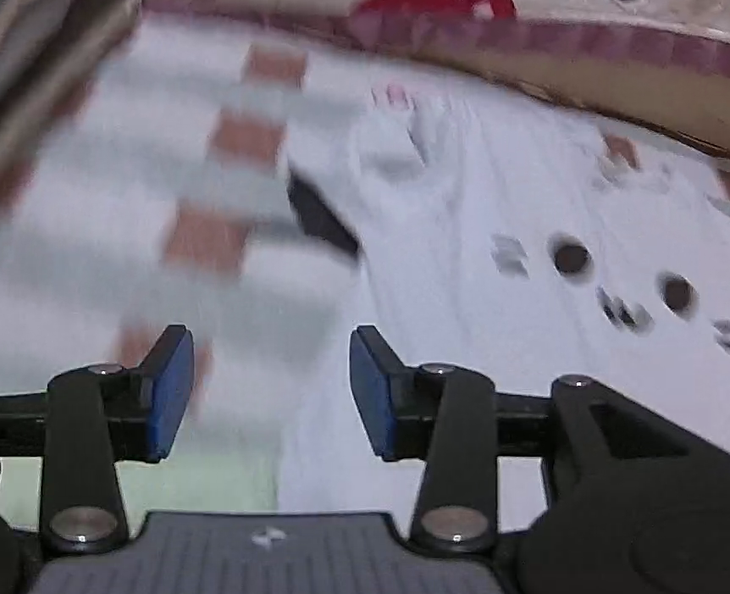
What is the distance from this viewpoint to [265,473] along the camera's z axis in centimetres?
39.7

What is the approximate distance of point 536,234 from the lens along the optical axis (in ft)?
1.904

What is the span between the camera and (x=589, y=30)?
26.80 inches

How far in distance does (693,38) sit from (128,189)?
670 mm

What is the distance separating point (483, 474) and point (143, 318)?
421 mm

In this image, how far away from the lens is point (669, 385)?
0.507 meters

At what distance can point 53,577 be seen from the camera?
0.173 ft

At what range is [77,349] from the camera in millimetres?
427

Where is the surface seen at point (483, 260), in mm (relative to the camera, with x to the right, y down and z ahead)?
(103, -30, 544)

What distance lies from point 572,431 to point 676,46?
75.1 centimetres

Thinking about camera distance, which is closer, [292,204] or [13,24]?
[13,24]

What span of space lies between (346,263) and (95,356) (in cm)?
21.8

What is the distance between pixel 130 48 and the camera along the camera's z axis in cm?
65.4

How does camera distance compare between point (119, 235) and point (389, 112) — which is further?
point (389, 112)

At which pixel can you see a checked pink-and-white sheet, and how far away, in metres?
(174, 196), 0.534 metres

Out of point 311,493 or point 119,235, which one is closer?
point 311,493

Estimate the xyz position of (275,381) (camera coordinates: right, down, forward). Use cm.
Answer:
(-6.3, 6.1, 44.9)

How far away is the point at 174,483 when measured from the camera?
0.375m
